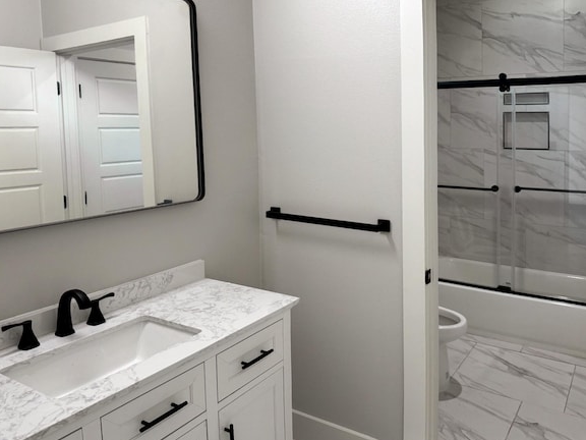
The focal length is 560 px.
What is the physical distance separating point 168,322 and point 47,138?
66 centimetres

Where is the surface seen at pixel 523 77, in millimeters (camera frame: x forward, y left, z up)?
(3737, -1557, 959)

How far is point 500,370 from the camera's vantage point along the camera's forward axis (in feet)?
10.5

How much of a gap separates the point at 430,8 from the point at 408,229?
0.80 metres

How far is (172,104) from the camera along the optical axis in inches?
79.9

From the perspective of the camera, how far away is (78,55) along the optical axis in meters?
1.70

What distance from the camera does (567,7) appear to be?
11.7 ft

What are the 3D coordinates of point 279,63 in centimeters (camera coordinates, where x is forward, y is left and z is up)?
(233, 6, 66)

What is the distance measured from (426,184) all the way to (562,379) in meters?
1.76

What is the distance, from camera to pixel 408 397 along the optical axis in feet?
7.14

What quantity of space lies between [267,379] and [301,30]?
1.36m

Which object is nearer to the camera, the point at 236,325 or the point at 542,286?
the point at 236,325

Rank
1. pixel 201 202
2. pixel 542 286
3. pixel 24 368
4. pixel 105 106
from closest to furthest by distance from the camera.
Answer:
pixel 24 368
pixel 105 106
pixel 201 202
pixel 542 286

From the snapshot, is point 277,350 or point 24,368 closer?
point 24,368

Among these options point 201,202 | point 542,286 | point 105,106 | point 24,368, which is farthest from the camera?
point 542,286

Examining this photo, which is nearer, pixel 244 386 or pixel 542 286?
pixel 244 386

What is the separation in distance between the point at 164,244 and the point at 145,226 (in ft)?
0.36

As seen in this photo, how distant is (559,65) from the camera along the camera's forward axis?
3.65m

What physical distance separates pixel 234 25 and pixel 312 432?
177 centimetres

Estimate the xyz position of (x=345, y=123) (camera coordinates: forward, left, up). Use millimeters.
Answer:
(2179, -206, 377)

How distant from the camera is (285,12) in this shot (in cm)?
228

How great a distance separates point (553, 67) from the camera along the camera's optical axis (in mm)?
3664

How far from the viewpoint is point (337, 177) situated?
2242 millimetres
